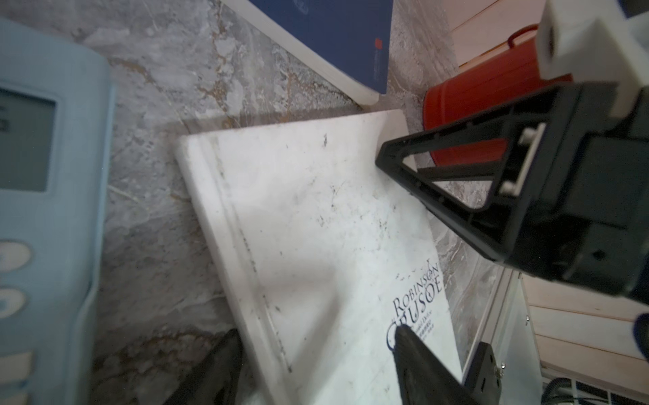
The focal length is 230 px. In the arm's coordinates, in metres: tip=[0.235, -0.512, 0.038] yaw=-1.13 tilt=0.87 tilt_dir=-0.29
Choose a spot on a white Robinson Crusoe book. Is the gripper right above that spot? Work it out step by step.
White Robinson Crusoe book: at (316, 228)
Going straight down, the gripper lands at: (303, 332)
Error right in the image ≈ 0.007 m
Error up in the image ≈ 0.044 m
Image right, in the arm's axes = (cos(yaw), sin(yaw)) = (cos(-1.13), sin(-1.13)) = (0.427, -0.904)
Image up, in the arm's axes = (-sin(yaw), cos(yaw)) = (0.904, 0.427)
Move = error right × image right + error up × image up = 0.007 × (0.427, -0.904) + 0.044 × (0.904, 0.427) = (0.043, 0.012) m
Goal = tip + move = (0.235, -0.512) + (0.043, 0.012) = (0.278, -0.500) m
Distance to move = √(0.043² + 0.012²) = 0.045 m
Lined up (within 0.02 m)? 0.045 ≥ 0.02, so no
